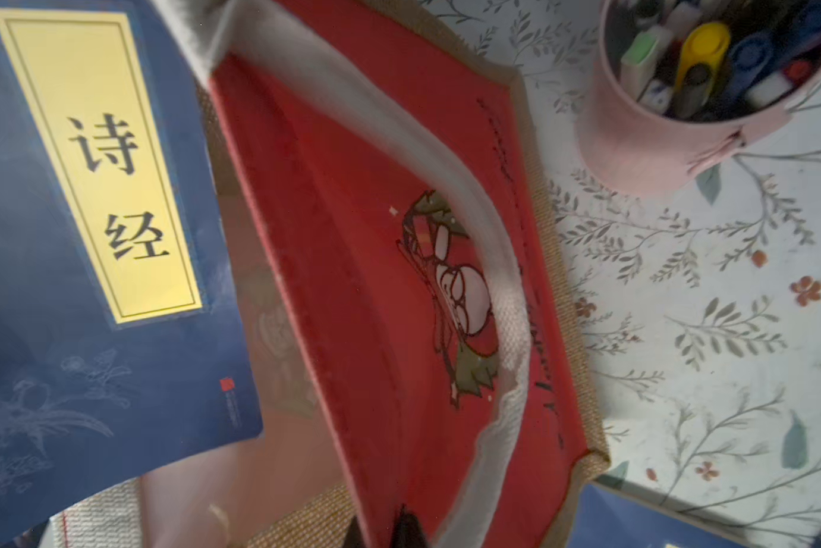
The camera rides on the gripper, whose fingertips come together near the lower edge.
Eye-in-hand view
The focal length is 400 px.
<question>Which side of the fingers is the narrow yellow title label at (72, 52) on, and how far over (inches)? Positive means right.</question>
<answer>-3.3</answer>
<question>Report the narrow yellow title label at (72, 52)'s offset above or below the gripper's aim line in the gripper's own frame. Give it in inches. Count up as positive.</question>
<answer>3.8</answer>
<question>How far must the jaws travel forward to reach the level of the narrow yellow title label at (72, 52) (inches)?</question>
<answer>2.2</answer>
